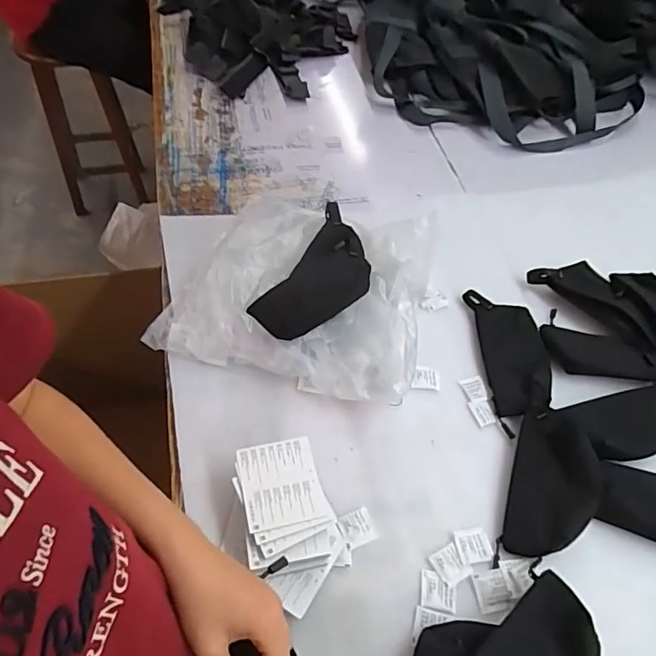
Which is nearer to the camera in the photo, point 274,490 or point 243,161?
point 274,490

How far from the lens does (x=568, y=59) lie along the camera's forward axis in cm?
118.9

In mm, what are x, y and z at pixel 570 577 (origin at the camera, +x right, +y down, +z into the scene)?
(286, 297, 583)

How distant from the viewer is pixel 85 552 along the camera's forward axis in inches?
9.67

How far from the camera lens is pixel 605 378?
2.486ft

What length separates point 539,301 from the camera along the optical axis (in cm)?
85.9

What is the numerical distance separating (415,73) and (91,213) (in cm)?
135.5

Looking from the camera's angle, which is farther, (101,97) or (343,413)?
(101,97)

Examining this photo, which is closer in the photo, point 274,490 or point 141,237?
point 274,490

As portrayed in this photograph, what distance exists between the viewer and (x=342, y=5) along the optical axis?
1.571 m

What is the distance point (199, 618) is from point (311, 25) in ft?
4.593

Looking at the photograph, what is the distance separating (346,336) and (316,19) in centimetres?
102.4

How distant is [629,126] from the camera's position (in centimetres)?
125.9

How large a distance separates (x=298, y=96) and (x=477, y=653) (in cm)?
113.2

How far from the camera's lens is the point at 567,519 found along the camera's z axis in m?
0.615

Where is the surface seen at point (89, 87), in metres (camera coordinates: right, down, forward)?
(-0.829, -0.828, 1.688)

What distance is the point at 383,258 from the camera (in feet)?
2.601

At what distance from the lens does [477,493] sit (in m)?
0.638

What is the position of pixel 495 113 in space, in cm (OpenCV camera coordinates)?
(39.1, -50.2, 118.6)

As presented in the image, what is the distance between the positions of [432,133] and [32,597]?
1175 mm

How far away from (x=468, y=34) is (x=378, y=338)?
0.955m

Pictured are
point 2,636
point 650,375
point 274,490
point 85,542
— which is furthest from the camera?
point 650,375

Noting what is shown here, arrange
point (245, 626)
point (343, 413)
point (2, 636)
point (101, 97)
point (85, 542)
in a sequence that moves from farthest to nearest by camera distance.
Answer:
point (101, 97) > point (343, 413) > point (245, 626) > point (85, 542) > point (2, 636)
